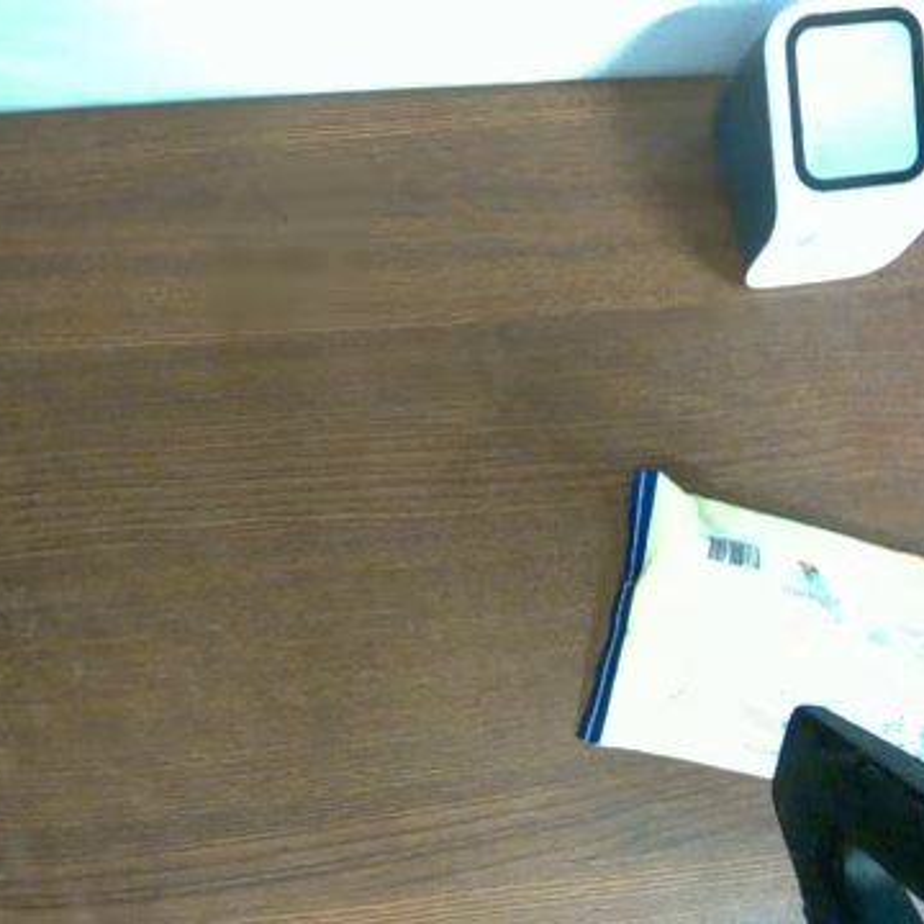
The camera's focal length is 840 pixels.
<question>How far is it, along the gripper's heading, from the fingertips to the pouch near (832, 640)? Roughly is fine. Don't use digits.</question>
<answer>two hundred sixty-eight millimetres</answer>
<question>Relative to the hand, does the pouch near (832, 640) fall on the left or right?</question>
<answer>right</answer>
<question>tcp to the scanner near (845, 129) along the approach axis, how far
Roughly is fine. Don't use digits.</question>
<answer>three hundred sixty-six millimetres</answer>
<question>Measure how far the scanner near (845, 129) sits above or below the gripper's centerline in the wrist view. Roughly is fine. Don't use digits.</question>
<answer>up by forty-one millimetres</answer>
<question>lateral delta fingertips to the scanner near (845, 129)
Roughly is fine. Don't use digits.</question>
<answer>right by two hundred thirty-one millimetres</answer>
